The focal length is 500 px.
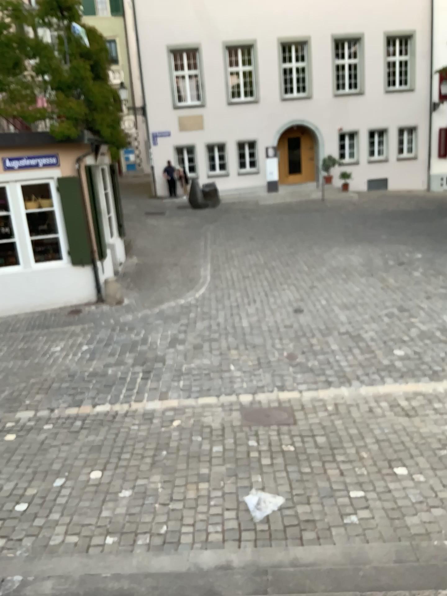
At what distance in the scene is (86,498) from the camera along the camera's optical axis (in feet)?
13.5

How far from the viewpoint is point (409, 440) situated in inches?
179

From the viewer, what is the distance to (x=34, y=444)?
490 centimetres

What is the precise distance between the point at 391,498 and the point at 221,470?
1.40m

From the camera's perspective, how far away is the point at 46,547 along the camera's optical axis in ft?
11.5

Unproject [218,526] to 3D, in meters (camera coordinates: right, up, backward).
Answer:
(-0.04, -1.68, -3.67)

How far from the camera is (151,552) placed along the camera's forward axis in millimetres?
3379

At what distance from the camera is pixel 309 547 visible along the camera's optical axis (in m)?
3.32

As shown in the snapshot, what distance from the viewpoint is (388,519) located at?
3650mm

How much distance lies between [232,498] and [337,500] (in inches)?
32.0

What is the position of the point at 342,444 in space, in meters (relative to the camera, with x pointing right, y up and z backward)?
(1.07, -1.35, -4.57)

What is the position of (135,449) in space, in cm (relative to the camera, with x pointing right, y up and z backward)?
(-84, -144, -474)

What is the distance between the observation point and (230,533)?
11.8 ft

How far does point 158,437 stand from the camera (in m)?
4.88
